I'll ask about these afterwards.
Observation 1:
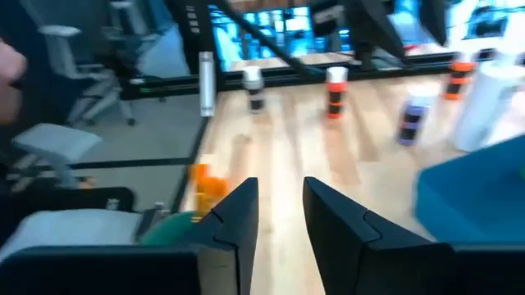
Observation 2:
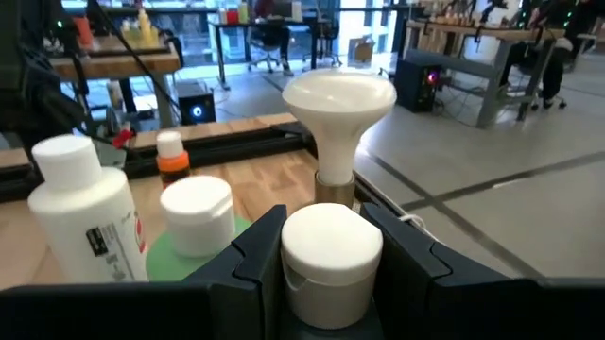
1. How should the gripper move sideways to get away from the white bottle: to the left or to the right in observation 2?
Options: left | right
right
